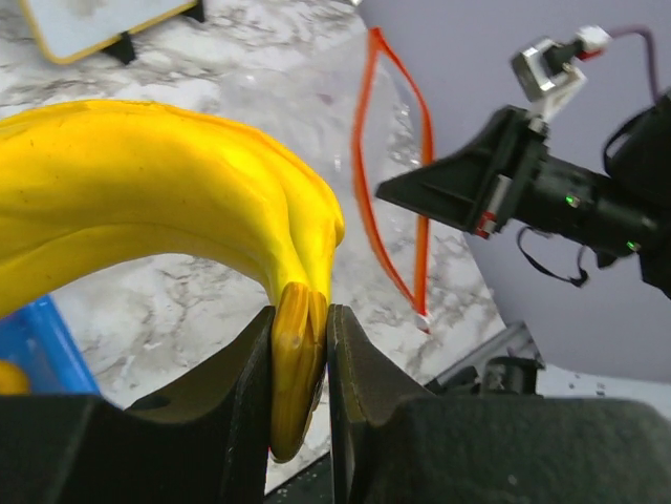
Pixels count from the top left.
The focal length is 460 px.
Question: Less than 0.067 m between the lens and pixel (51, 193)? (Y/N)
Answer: N

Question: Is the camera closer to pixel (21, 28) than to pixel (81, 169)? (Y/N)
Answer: N

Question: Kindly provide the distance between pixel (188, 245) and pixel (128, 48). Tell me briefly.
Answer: Measured point to point, pixel (188, 245) and pixel (128, 48) are 0.451 m apart.

